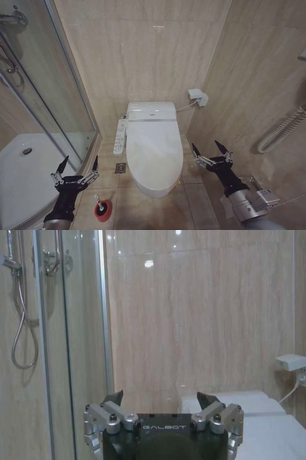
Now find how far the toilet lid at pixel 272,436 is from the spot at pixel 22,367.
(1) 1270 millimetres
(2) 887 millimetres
(1)
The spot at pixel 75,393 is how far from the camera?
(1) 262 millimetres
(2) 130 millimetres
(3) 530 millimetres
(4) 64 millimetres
(3)
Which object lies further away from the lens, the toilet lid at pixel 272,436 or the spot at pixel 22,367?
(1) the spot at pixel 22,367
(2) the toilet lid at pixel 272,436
(1)
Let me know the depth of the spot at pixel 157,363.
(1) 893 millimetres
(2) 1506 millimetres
(1)
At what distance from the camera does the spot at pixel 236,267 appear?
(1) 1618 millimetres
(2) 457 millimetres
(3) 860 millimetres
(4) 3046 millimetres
(3)
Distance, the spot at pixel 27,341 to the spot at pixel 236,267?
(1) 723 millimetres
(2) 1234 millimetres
(2)
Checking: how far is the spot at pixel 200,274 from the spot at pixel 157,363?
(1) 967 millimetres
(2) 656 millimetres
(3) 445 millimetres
(3)
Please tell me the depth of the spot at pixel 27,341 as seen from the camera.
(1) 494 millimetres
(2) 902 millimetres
(2)
